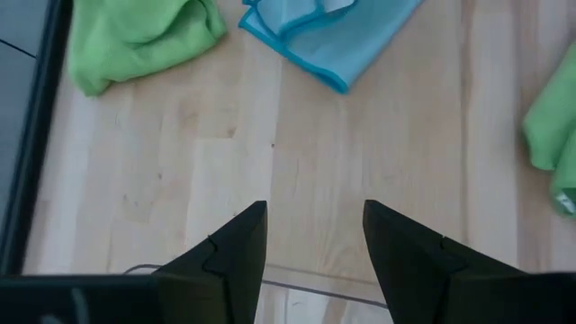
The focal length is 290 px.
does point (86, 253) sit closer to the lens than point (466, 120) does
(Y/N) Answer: N.
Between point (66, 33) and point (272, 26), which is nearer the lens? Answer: point (272, 26)
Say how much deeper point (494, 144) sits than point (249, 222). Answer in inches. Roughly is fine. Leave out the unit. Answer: 8
